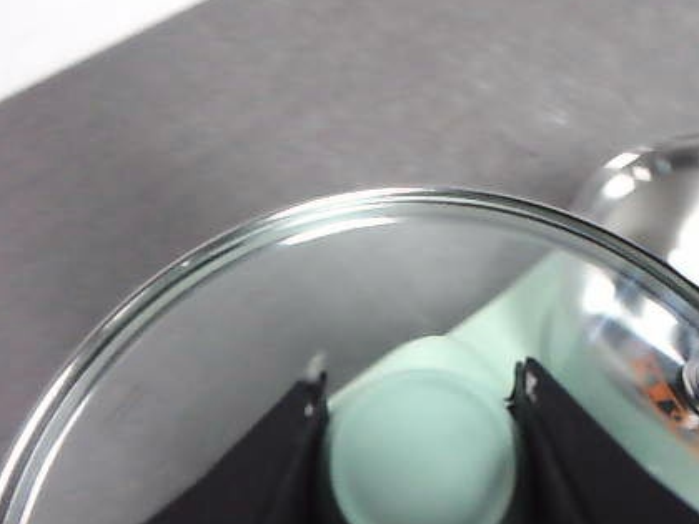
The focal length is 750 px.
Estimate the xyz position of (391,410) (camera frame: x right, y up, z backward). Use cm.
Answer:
(0.6, -2.0, -10.4)

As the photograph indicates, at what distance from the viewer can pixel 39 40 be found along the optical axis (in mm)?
559

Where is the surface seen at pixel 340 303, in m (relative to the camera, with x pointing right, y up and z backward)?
(-0.002, -0.009, -0.174)

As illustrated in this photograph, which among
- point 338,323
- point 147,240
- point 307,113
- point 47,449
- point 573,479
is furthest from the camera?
point 307,113

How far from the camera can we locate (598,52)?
558 millimetres

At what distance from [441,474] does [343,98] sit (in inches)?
18.89

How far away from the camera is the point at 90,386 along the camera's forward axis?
0.152 meters

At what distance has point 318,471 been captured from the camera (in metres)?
0.107

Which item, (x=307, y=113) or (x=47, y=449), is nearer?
(x=47, y=449)

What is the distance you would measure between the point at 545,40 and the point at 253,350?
0.480 metres

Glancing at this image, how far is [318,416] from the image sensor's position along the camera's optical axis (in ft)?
0.354

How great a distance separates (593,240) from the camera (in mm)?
162

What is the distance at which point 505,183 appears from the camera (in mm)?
503

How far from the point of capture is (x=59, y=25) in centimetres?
55.8

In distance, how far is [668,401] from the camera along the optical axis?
0.151 metres

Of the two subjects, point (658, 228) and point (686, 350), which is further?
point (658, 228)

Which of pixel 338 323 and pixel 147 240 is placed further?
pixel 147 240

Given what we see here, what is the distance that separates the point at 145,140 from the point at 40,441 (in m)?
0.429

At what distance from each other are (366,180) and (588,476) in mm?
438

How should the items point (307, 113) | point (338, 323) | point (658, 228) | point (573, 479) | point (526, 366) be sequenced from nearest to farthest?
1. point (573, 479)
2. point (526, 366)
3. point (338, 323)
4. point (658, 228)
5. point (307, 113)

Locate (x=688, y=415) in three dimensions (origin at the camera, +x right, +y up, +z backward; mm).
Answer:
(69, -31, -152)

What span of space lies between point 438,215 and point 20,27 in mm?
470

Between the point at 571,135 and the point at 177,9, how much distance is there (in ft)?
1.089
